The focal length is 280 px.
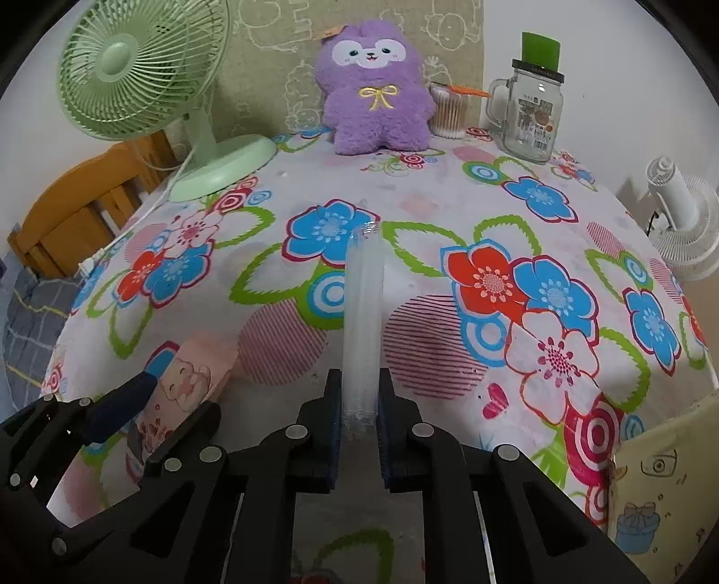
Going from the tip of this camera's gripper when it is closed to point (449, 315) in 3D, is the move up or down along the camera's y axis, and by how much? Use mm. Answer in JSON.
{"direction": "up", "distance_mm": 32}

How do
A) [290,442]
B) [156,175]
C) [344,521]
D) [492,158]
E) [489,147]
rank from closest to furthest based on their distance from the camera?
[290,442] → [344,521] → [492,158] → [489,147] → [156,175]

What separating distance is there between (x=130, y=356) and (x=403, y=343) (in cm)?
19.3

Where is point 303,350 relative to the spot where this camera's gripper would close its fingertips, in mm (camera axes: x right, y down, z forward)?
(-30, -13, 19)

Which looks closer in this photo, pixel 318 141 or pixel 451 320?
pixel 451 320

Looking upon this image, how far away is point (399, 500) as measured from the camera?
0.099m

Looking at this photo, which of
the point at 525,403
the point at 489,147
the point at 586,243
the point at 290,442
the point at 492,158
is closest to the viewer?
the point at 290,442

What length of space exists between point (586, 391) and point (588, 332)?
43mm

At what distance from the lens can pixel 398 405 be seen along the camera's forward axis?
0.092m

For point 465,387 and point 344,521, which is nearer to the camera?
point 344,521

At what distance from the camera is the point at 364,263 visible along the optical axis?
0.124 m

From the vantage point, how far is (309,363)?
0.143 m

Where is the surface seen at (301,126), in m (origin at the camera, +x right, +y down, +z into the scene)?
(-0.093, -0.302, 0.382)

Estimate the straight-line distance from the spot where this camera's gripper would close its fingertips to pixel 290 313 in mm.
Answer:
63

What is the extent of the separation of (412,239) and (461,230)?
4.2cm

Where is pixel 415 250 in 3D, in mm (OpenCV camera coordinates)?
(41, -40, 187)

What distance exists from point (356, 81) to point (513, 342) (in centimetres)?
30.8

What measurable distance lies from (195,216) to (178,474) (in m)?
0.277

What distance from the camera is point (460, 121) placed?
11.90 inches

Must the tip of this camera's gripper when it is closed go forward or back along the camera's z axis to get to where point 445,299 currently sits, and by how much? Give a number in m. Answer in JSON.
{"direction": "forward", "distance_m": 0.030}

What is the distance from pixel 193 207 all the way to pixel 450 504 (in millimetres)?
343

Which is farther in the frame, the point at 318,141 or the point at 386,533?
the point at 318,141

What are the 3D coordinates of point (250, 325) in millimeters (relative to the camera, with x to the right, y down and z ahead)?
(-65, 11, 161)

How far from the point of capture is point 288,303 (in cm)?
16.8

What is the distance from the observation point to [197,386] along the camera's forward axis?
12.1cm

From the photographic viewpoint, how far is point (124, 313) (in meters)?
0.178

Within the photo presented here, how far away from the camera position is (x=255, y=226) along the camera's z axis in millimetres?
223
